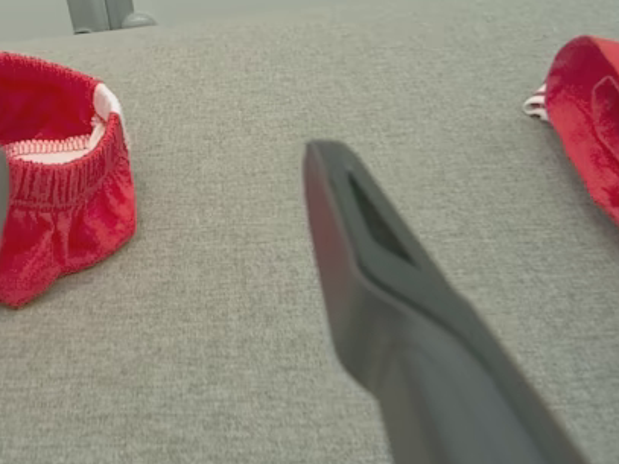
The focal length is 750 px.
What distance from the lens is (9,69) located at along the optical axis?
0.954 ft

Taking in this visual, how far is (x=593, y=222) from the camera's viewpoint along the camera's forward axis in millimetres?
302

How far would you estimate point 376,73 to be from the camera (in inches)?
15.28

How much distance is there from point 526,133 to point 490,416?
0.28 metres

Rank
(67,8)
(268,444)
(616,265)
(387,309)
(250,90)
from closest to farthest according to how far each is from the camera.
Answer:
1. (387,309)
2. (268,444)
3. (616,265)
4. (250,90)
5. (67,8)

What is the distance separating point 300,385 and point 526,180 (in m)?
0.13

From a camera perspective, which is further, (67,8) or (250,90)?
(67,8)

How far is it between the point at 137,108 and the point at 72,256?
12.2 centimetres

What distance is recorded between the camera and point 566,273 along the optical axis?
0.28 metres

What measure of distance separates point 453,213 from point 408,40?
5.98 inches

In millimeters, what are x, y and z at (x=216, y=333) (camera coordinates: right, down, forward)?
(-31, 34, 259)

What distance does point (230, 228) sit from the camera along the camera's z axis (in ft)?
0.97

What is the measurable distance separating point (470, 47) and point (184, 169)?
17.5 centimetres

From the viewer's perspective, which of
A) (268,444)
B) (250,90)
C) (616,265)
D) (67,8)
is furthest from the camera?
(67,8)

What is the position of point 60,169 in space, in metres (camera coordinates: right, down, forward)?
(-0.084, -0.020, 0.249)

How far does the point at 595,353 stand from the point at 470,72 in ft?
0.56

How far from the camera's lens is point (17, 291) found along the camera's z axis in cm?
25.9

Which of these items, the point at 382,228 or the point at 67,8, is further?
the point at 67,8

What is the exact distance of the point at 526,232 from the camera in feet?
0.98

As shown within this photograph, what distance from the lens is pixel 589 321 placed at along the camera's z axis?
0.27 m

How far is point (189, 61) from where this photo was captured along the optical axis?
1.352 feet

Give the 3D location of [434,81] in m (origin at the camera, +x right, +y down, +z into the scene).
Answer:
(0.059, -0.073, 0.381)

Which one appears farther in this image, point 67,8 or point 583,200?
point 67,8
